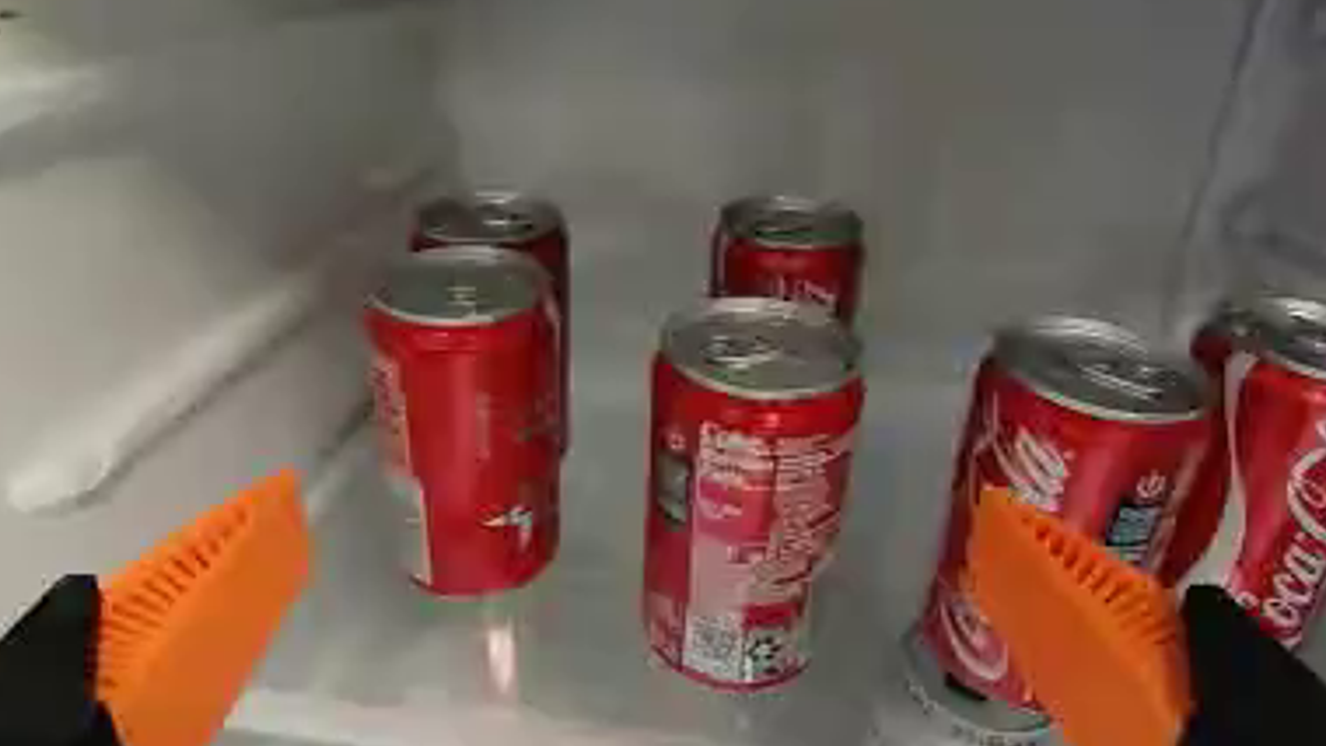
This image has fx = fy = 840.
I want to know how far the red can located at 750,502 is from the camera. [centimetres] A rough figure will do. Somewhere near 21 cm.
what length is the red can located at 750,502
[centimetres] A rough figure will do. About 11 cm.
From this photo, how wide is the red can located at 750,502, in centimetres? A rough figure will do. 5 cm, roughly.
